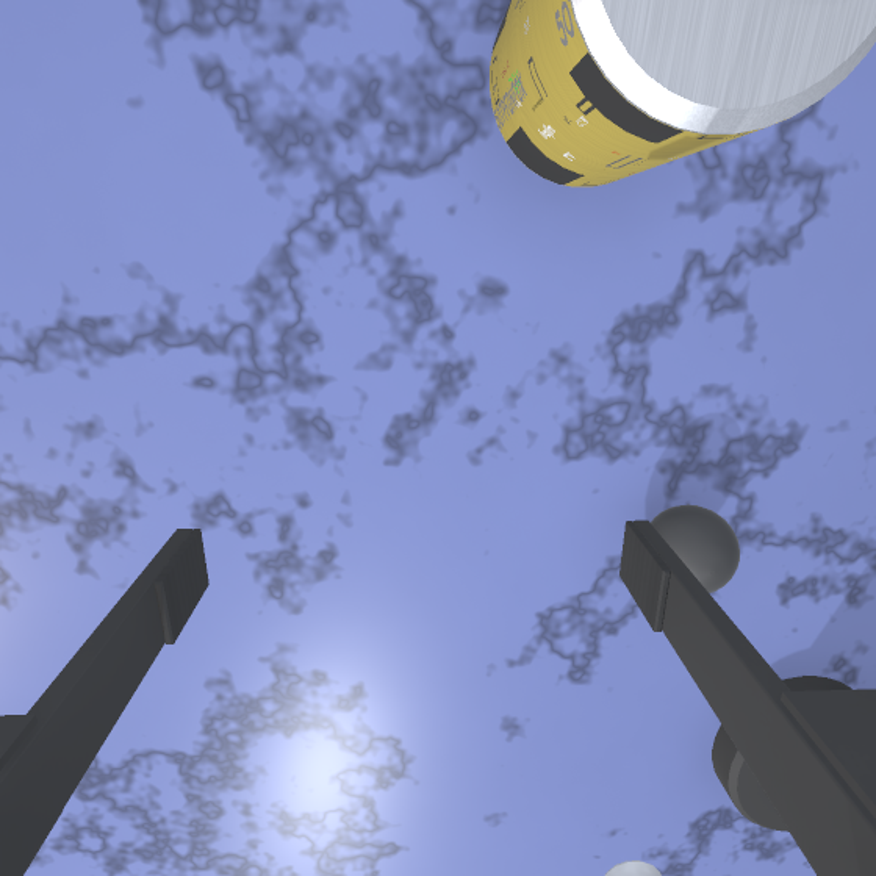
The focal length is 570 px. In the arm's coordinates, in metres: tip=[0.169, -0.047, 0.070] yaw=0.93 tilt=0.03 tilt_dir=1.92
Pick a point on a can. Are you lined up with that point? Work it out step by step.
Can: pixel (660, 77)
Spot straight below the gripper: (409, 402)
Offset right in the image ~ 0.052 m
Offset up in the image ~ 0.096 m
Image right, in the arm's axes = (cos(yaw), sin(yaw)) = (cos(0.93), sin(0.93)) = (0.598, 0.802)
Image up, in the arm's axes = (-sin(yaw), cos(yaw)) = (-0.802, 0.598)
Move = offset right * image right + offset up * image up = 0.052 * (0.598, 0.802) + 0.096 * (-0.802, 0.598) = (-0.046, 0.099) m
New position = tip + move = (0.169, -0.047) + (-0.046, 0.099) = (0.123, 0.052) m
Length of the move = sqrt((-0.046)**2 + 0.099**2) = 0.109 m
Lined up (within 0.02 m)? 0.109 >= 0.02, so no
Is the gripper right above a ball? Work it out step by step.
Ball: pixel (701, 543)
Spot straight below the gripper: (409, 402)
Offset right in the image ~ 0.119 m
Offset up in the image ~ -0.053 m
Image right, in the arm's axes = (cos(yaw), sin(yaw)) = (cos(0.93), sin(0.93)) = (0.598, 0.802)
Image up, in the arm's axes = (-sin(yaw), cos(yaw)) = (-0.802, 0.598)
Move = offset right * image right + offset up * image up = 0.119 * (0.598, 0.802) + (-0.053) * (-0.802, 0.598) = (0.114, 0.064) m
New position = tip + move = (0.169, -0.047) + (0.114, 0.064) = (0.283, 0.017) m
Length of the move = sqrt(0.114**2 + 0.064**2) = 0.131 m
Lined up (within 0.02 m)? 0.131 >= 0.02, so no
